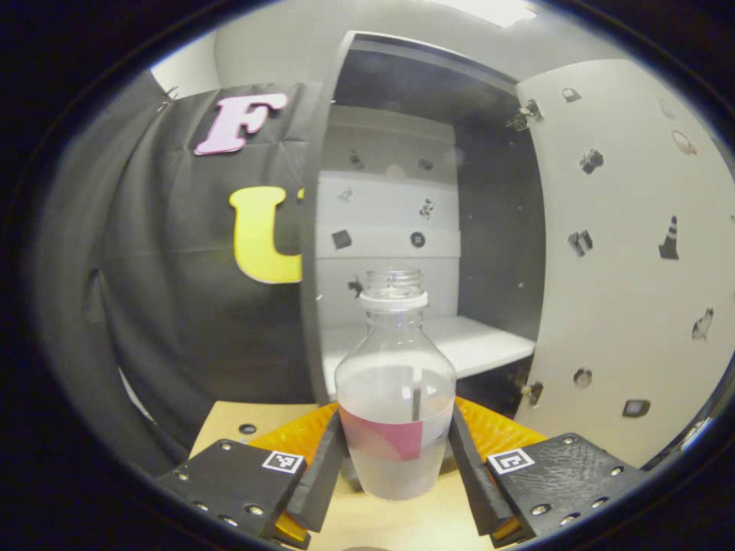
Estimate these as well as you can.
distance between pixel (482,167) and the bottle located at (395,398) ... 59.3 centimetres
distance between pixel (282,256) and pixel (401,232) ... 34.9 centimetres
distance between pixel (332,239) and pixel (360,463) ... 48.2 centimetres
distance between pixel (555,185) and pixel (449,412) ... 41.9 centimetres
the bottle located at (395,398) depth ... 9.1 centimetres
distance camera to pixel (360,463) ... 10.3 centimetres
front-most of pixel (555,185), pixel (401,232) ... Pixel (555,185)
